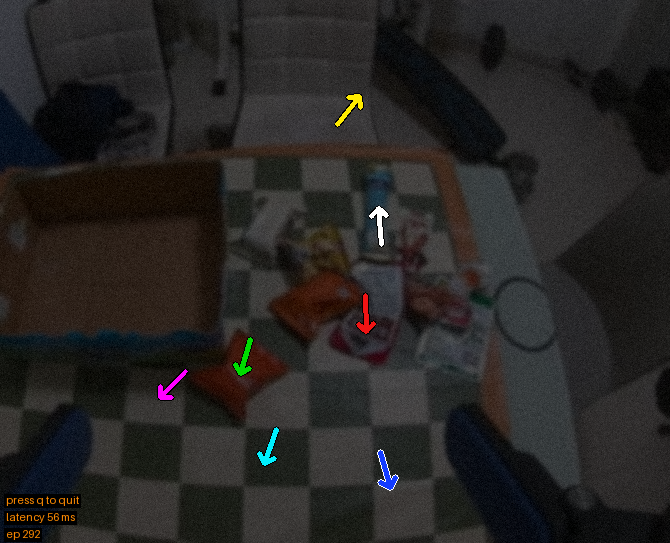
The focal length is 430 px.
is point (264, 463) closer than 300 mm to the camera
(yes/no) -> No
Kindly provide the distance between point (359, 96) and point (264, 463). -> 1092 mm
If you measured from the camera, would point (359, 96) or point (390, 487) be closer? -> Point (390, 487)
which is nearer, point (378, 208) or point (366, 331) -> Point (366, 331)
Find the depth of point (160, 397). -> 481 mm
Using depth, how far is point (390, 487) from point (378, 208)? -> 392 mm
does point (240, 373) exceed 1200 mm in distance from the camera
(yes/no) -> No
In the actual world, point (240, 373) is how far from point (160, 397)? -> 110 mm
